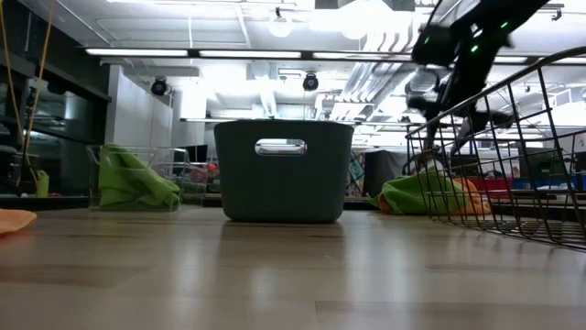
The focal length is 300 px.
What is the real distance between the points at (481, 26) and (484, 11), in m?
0.02
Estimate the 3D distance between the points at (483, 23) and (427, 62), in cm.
10.3
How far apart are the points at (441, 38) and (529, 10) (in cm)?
12.8
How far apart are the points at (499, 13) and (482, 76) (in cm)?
9.6
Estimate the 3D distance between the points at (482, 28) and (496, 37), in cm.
3.2
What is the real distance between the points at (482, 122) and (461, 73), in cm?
10.2
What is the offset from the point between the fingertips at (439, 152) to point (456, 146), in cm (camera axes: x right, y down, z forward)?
2.2, -1.1, -1.9
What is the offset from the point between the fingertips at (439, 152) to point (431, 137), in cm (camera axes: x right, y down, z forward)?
-2.8, -2.9, -2.4
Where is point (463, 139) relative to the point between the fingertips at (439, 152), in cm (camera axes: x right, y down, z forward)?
2.5, -2.2, -4.0
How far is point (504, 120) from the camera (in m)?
0.51
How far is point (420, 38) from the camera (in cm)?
55.0
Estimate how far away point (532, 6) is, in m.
0.47
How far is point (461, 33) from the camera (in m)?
0.53
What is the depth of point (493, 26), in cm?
48.2
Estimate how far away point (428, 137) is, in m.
0.57
